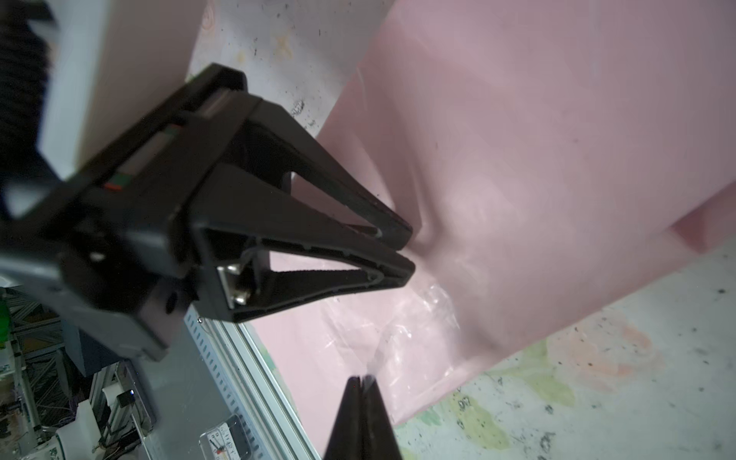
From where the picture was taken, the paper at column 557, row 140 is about 8.9cm away.
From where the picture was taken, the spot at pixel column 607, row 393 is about 14.9cm away.
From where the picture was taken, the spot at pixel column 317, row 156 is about 10.1cm away.
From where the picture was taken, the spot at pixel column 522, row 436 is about 17.5cm away.
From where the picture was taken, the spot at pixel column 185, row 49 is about 8.1cm away.
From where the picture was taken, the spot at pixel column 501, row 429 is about 18.2cm away.
